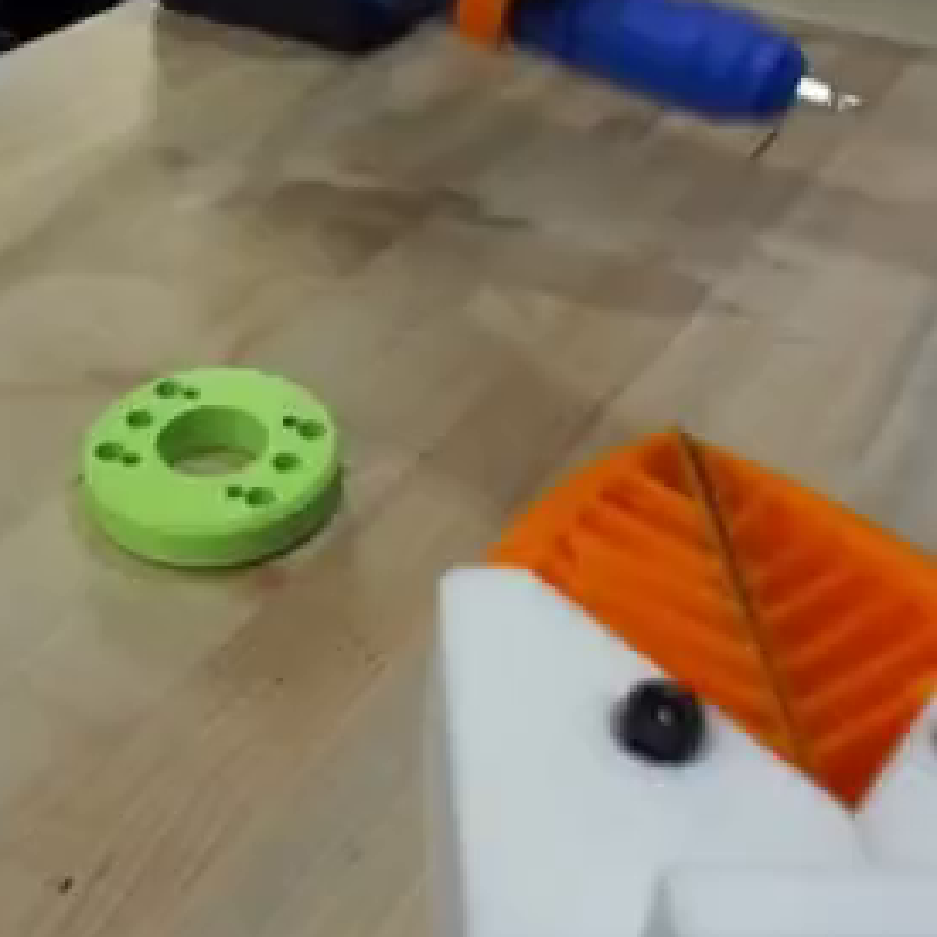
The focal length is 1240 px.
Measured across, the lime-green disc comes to 9 centimeters.
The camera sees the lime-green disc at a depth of 45 centimeters.
